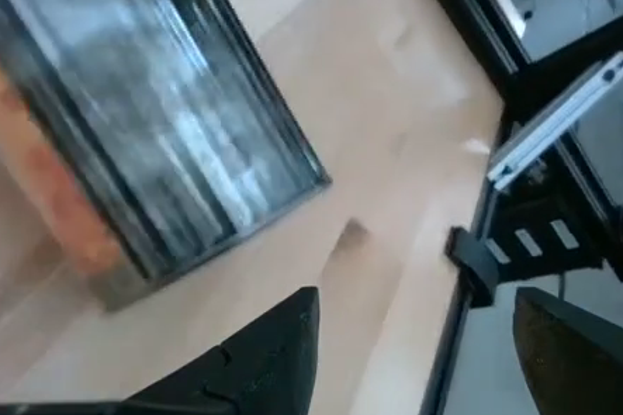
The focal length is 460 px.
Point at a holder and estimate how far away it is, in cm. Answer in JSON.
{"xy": [156, 132], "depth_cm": 10.5}
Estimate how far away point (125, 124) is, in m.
0.103
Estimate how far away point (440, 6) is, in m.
0.397
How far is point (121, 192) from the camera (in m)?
0.104
